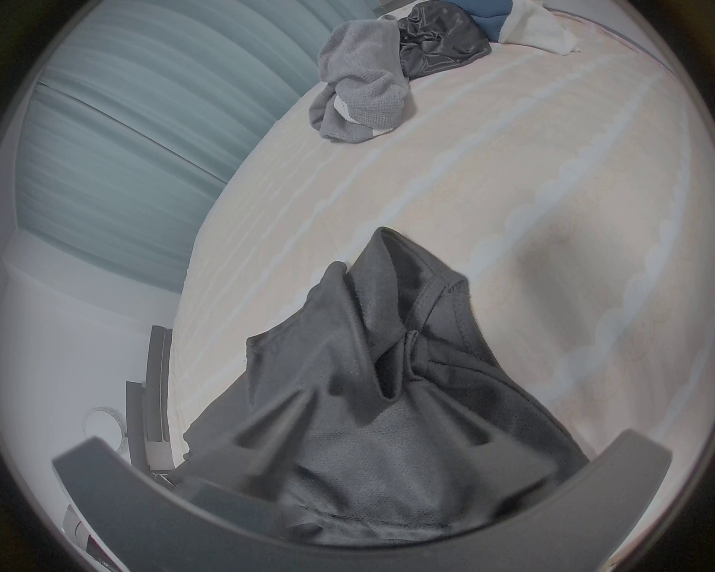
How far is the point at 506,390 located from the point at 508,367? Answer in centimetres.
1.8 centimetres
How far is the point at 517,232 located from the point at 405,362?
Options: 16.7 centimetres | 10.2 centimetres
10.2 centimetres
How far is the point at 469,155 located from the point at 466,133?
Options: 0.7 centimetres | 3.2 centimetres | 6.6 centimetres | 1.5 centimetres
3.2 centimetres
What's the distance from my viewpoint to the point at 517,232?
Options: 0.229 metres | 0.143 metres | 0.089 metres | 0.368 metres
0.089 metres
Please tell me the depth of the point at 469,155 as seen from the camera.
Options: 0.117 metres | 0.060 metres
0.117 metres
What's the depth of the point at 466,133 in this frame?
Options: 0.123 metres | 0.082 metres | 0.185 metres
0.123 metres
